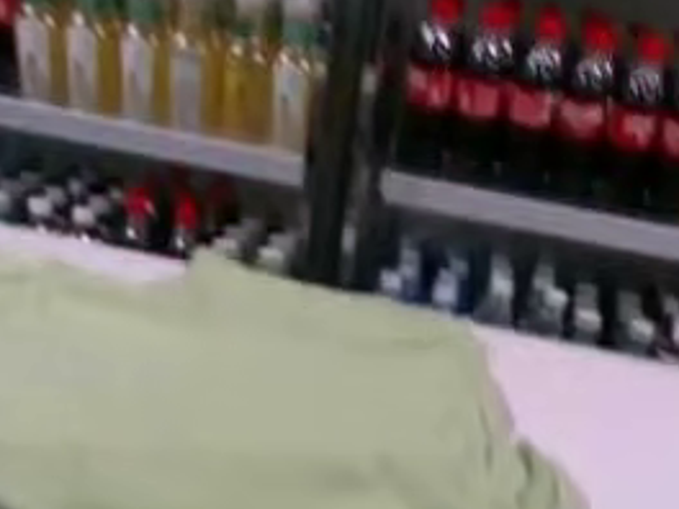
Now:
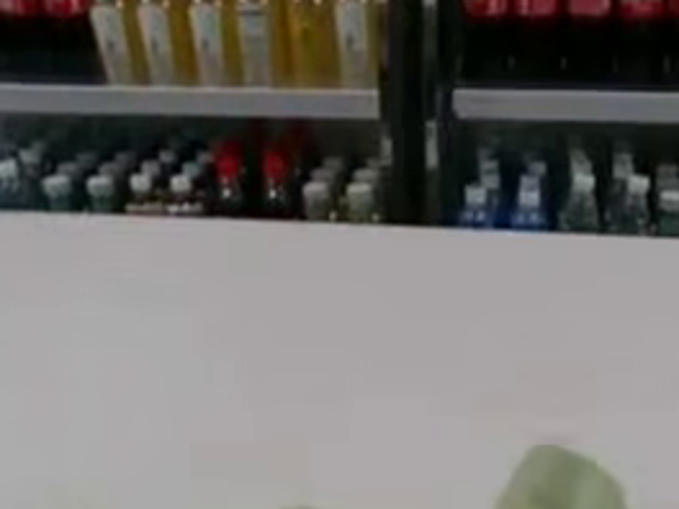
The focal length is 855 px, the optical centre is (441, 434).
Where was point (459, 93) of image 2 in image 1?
[388, 176]
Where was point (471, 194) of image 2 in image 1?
[388, 279]
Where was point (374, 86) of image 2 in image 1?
[301, 153]
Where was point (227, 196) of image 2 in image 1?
[131, 236]
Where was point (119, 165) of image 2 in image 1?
[22, 185]
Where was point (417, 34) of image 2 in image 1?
[354, 110]
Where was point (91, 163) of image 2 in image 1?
out of view
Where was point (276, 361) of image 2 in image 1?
[69, 402]
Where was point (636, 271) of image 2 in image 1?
[521, 372]
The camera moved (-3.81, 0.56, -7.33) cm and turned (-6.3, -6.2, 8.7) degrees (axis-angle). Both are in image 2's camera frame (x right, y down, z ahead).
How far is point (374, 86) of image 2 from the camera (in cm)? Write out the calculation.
In image 1: (301, 153)
Lens distortion: small
With the camera's turn undone = (301, 153) rotated by (6.3, 6.2, -8.7) degrees = (342, 68)
Shift in x = 342 - 374 = -32 px
Pixels from centre = 342 - 441 = -99 px
Depth = (focal length * move right - pixels from centre * move ahead) / shift = (855 * (-3.81) - (-99) * (-7.33)) / (-32) = (-3257.55 - 725.67) / (-32) = -3983.22 / (-32) = 124.5 cm
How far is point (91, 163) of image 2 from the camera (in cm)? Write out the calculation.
In image 1: out of view, so can't triangulate
Depth by eye ~ 149.0 cm
